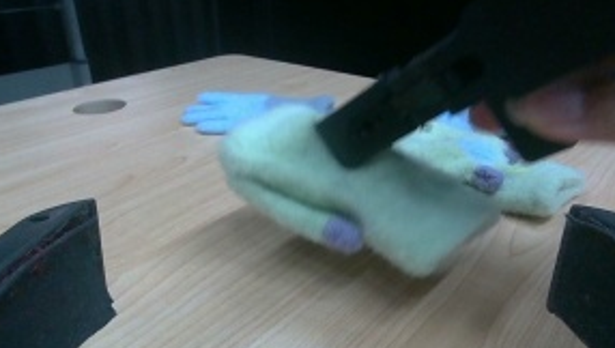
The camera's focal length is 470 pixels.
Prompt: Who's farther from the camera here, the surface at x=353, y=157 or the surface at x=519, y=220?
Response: The surface at x=519, y=220 is further away.

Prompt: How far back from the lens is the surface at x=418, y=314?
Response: Roughly 19.2 cm.

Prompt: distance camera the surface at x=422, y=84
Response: Looks like 14.7 cm.

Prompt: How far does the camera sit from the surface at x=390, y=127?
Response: About 17.2 cm from the camera.

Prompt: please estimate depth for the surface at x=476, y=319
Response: The depth is 19.0 cm.

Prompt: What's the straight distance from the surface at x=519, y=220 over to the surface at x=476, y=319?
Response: That's roughly 9.3 cm.

